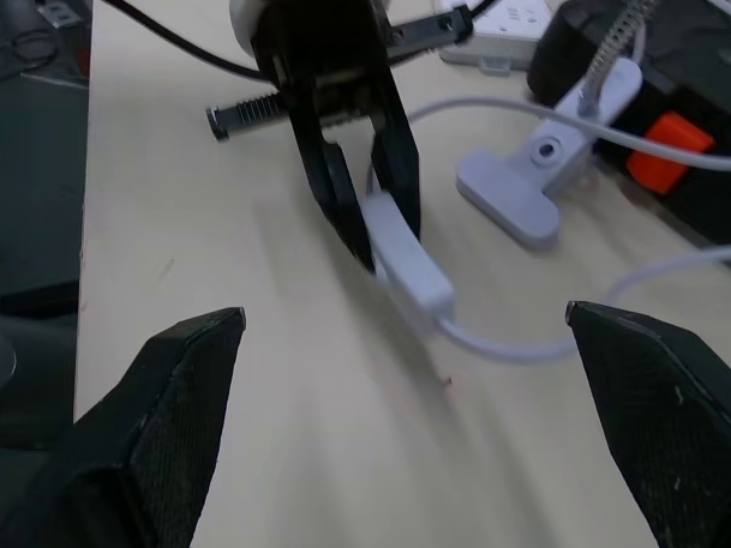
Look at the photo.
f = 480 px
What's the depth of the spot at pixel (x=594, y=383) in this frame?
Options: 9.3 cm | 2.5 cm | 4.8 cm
9.3 cm
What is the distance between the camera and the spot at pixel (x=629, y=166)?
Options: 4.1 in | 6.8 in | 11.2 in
11.2 in
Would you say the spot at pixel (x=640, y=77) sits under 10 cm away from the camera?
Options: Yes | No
No
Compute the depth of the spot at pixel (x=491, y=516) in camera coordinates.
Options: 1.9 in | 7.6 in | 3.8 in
7.6 in
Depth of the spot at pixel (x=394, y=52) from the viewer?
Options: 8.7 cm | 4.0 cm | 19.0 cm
19.0 cm
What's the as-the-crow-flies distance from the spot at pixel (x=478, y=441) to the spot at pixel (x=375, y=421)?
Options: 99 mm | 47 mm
47 mm
